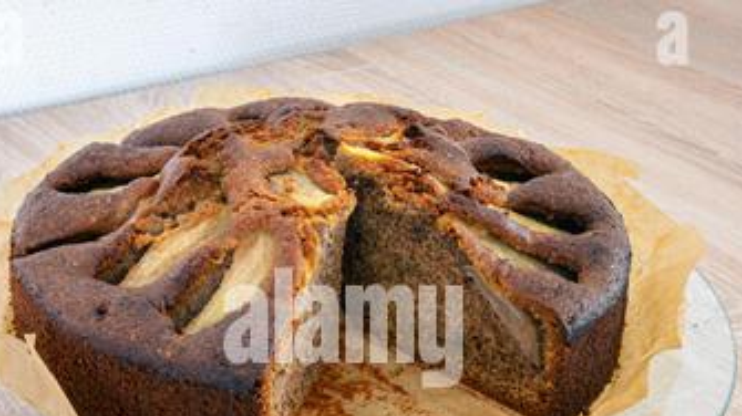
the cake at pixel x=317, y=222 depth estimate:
86.9 cm.
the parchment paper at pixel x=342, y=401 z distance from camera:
85.0 cm.
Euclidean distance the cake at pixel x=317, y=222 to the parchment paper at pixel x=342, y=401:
8.0 cm.
